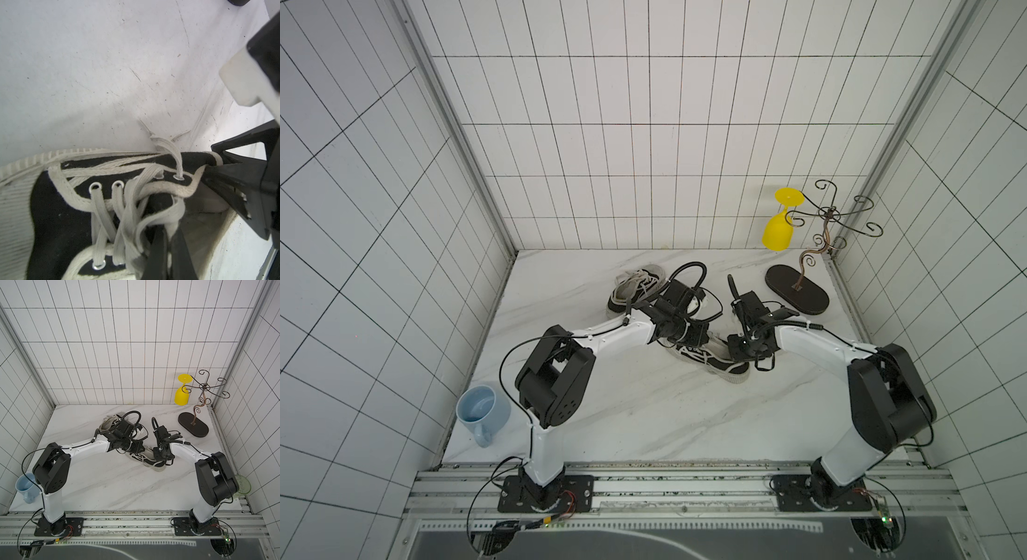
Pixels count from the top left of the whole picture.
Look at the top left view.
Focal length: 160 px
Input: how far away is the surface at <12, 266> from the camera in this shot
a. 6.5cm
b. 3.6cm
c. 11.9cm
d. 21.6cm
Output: c. 11.9cm
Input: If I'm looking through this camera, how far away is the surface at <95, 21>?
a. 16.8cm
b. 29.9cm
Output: a. 16.8cm
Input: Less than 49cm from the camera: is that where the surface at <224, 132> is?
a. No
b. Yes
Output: b. Yes
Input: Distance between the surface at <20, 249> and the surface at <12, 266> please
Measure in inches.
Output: 0.4in
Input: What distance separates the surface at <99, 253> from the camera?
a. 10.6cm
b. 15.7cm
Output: a. 10.6cm
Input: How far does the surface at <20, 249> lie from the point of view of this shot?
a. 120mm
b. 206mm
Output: a. 120mm
